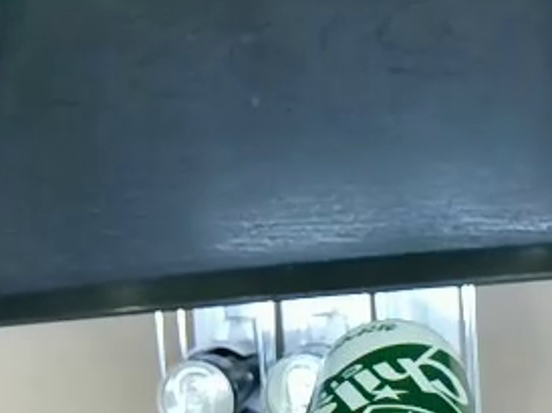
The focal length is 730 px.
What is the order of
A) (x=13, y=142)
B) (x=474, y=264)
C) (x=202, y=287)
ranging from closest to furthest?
(x=474, y=264) → (x=202, y=287) → (x=13, y=142)

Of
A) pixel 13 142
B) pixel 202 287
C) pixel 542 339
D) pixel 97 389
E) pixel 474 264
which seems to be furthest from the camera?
pixel 97 389

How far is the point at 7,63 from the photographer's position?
0.424 m

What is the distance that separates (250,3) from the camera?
1.311 ft

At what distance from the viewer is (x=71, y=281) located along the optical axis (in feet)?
1.325

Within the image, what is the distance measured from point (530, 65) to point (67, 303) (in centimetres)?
28.2

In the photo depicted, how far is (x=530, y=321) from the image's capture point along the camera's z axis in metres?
0.554

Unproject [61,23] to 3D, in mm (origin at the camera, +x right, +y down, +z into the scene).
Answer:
(-130, -111, 420)

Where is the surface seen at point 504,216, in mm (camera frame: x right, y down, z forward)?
(117, 4, 367)

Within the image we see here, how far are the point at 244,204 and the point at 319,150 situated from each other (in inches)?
1.90

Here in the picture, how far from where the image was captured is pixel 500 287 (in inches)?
22.07

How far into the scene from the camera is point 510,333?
1.824 ft

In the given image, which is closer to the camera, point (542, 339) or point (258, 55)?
point (258, 55)

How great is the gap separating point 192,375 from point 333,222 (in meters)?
0.162

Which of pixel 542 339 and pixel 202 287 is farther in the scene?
pixel 542 339

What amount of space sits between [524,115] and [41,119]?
270 mm

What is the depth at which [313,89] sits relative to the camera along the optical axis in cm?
38.8

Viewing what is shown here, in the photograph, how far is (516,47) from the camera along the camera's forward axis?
14.72 inches

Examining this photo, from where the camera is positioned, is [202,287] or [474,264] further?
[202,287]

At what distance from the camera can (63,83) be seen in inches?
16.34

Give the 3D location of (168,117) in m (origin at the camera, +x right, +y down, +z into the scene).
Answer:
(-0.060, -0.049, 0.401)

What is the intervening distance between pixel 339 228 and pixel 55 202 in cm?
16.3

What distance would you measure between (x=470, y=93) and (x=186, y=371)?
9.95 inches
